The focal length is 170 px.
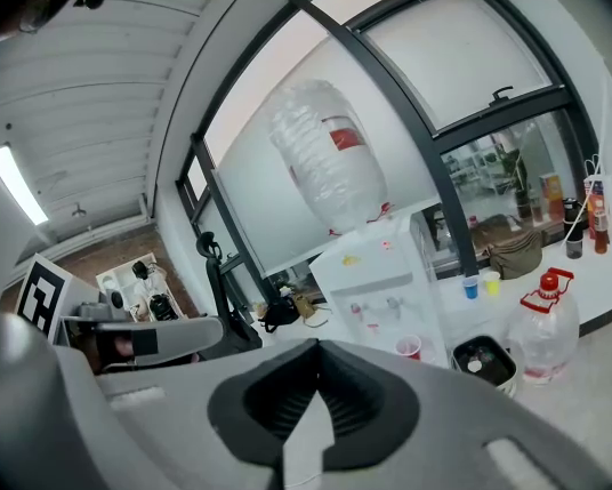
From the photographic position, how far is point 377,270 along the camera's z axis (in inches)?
14.91

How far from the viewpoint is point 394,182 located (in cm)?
78.2

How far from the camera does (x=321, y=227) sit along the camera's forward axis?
1149 millimetres

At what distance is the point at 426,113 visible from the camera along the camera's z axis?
58.2 centimetres

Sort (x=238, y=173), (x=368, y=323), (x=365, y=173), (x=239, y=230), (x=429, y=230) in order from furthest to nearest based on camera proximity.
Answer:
(x=239, y=230), (x=238, y=173), (x=429, y=230), (x=368, y=323), (x=365, y=173)

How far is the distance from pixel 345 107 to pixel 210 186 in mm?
1613

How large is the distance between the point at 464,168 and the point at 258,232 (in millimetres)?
1509

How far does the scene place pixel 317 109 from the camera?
38.8 centimetres

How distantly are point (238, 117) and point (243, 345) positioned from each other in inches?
67.67

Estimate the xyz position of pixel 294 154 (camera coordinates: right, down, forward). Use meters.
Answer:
(-0.035, -0.251, 0.453)

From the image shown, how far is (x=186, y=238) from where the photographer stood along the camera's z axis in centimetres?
205.5

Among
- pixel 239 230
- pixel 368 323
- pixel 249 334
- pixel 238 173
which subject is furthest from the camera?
pixel 239 230

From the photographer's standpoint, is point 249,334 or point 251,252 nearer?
point 249,334

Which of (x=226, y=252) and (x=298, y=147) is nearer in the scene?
(x=298, y=147)

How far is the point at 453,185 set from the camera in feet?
1.95

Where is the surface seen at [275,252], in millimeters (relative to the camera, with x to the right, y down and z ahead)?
(-263, 68, 1480)

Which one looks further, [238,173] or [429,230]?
[238,173]

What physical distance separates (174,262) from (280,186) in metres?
2.51

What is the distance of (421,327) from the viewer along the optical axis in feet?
1.23

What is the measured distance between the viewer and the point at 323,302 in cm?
126.4

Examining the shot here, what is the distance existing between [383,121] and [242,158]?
111.2 cm

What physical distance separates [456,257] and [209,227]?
237.5 centimetres

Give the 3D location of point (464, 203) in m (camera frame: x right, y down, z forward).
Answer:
(0.774, -0.215, 0.653)
